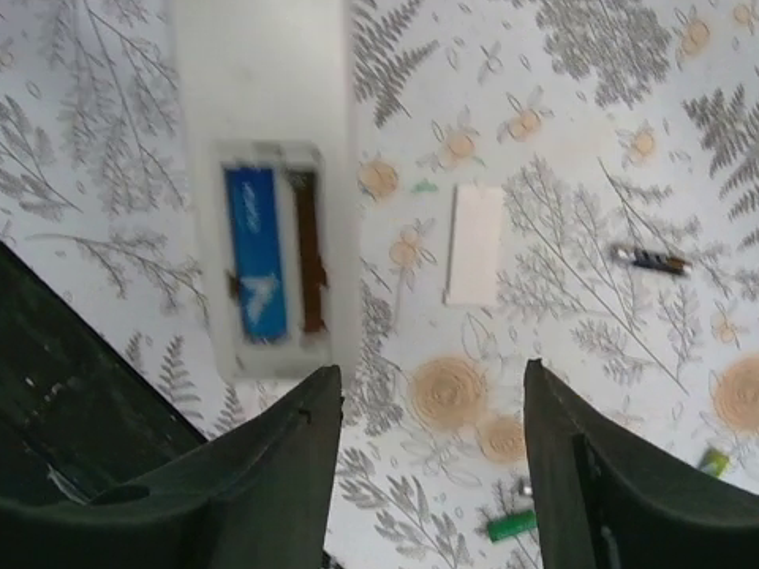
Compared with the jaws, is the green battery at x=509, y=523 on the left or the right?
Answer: Right.
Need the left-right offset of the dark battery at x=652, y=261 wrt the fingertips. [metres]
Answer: 0.110 metres to the right.
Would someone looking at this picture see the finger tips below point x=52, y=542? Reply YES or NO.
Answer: NO.
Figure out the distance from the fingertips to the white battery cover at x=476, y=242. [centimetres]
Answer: 17.3 centimetres.
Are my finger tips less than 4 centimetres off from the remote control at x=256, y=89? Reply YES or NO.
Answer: NO.
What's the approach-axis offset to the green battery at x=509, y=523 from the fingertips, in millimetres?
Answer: 44 millimetres.
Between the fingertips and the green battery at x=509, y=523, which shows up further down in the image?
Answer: The green battery at x=509, y=523.
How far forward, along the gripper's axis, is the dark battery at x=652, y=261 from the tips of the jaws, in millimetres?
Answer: 139 millimetres.
